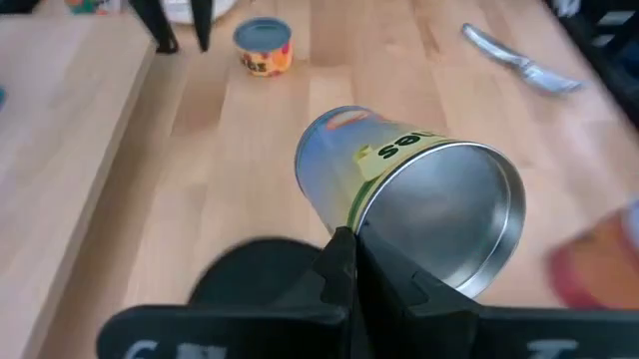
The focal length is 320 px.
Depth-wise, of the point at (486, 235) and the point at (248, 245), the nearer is the point at (486, 235).
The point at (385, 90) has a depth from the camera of 0.359 m.
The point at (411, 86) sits 0.363 m from the camera.
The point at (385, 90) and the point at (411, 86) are 0.031 m apart.
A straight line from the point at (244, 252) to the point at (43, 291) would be 0.125 m long.
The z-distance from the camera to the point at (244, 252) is 0.248 m.
